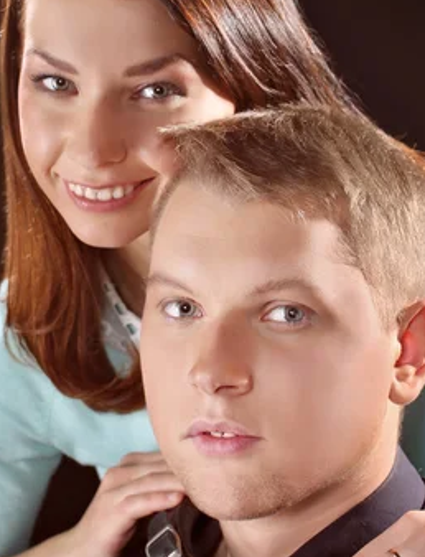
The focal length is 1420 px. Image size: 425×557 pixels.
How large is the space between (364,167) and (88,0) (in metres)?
0.28

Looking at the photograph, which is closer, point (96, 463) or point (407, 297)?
point (407, 297)

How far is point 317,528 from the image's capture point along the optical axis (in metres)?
1.03

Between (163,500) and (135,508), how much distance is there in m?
0.03

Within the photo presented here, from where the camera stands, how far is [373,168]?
104 cm

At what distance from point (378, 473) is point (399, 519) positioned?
0.29 ft

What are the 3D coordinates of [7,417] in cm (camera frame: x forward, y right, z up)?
(135, -20, -13)

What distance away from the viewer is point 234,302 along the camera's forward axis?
95 centimetres

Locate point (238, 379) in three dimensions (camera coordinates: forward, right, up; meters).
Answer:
(0.94, 0.02, -0.07)

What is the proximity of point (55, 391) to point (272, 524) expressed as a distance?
0.36 meters

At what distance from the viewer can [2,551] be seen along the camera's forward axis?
1381 mm

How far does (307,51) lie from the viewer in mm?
1210

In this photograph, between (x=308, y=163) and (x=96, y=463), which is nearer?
(x=308, y=163)

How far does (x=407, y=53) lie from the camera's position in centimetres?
123

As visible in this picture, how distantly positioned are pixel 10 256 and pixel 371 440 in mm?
454

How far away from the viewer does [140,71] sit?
3.75 ft

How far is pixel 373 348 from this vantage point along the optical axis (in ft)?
3.25

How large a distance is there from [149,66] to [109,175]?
0.10 meters

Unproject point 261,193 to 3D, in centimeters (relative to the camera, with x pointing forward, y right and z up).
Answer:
(98, 3, 6)

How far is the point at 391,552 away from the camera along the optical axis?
92 centimetres

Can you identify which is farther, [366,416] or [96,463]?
[96,463]
